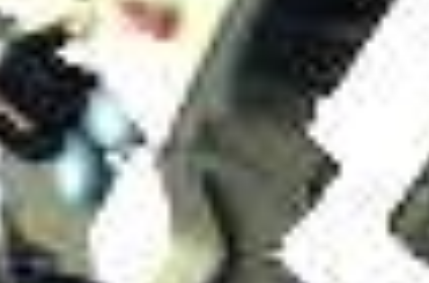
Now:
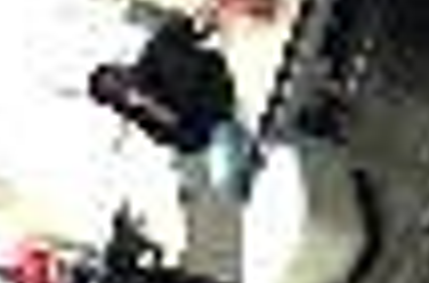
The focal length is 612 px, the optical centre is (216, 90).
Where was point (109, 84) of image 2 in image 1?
out of view
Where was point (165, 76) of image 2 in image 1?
[20, 84]
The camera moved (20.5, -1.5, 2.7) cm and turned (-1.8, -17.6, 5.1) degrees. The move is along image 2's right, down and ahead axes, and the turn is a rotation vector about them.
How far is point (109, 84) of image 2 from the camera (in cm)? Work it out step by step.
Same point in image 1: out of view, so can't triangulate
Estimated depth ≈ 271.5 cm
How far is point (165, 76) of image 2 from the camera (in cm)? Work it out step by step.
Same point in image 1: (20, 84)
Lens distortion: too large to triangulate
Estimated depth ≈ 272.5 cm
